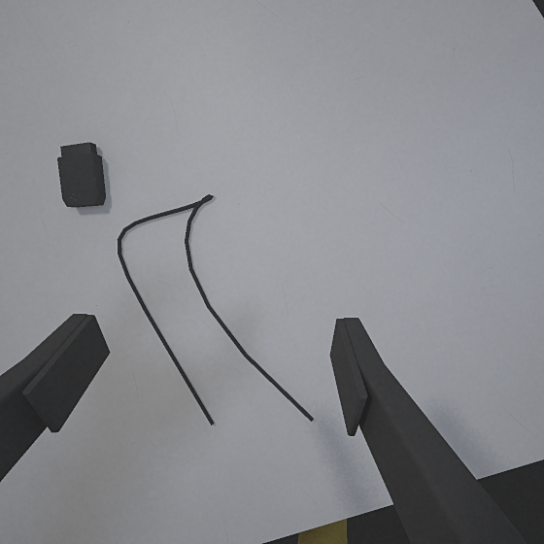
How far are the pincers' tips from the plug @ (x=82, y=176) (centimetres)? My estimate: 20.0 centimetres.
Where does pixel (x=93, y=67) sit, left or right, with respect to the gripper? Left, judging by the image.
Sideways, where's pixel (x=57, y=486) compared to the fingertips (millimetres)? About 196 millimetres left.
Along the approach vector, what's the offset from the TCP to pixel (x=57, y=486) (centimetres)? Pixel (x=57, y=486) is 5.5 centimetres ahead.
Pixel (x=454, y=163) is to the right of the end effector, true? Yes.
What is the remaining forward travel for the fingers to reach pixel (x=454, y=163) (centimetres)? 10.5 centimetres along the approach axis.
